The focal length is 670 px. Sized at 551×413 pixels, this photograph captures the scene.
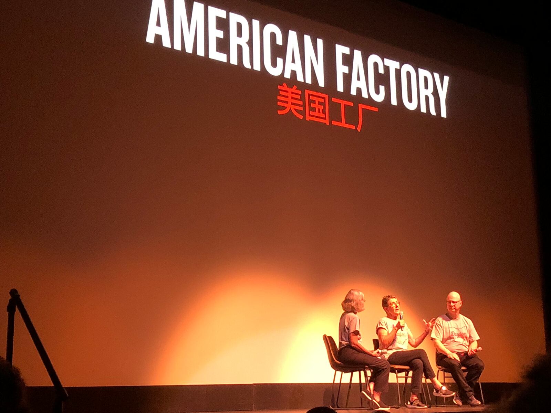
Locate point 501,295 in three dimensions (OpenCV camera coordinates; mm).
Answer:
(2452, 971, 7223)

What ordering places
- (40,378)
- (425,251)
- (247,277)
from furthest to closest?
(425,251) → (247,277) → (40,378)

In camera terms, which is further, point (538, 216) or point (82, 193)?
point (538, 216)

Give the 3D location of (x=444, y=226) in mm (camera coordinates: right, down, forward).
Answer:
(1741, 211, 6855)

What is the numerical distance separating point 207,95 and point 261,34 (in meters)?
0.82

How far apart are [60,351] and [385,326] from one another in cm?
264

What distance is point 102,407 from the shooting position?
15.5 ft

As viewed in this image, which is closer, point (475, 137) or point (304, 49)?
point (304, 49)

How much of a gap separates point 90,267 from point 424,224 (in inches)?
134

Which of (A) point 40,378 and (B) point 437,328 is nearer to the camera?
(A) point 40,378

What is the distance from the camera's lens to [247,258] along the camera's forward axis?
559 centimetres

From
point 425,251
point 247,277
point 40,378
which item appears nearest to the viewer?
point 40,378

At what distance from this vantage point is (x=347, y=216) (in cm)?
620

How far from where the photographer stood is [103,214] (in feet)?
16.3

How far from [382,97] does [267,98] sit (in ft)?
4.42

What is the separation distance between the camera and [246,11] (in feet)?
19.3

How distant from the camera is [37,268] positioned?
463 cm

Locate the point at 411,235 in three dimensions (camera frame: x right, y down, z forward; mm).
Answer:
(1341, 288, 6582)

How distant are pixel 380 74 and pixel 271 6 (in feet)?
4.40

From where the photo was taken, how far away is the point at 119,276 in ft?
16.3

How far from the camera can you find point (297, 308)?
5793 millimetres

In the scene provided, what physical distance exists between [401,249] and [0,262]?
12.1ft

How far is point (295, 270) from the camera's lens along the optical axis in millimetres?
5824
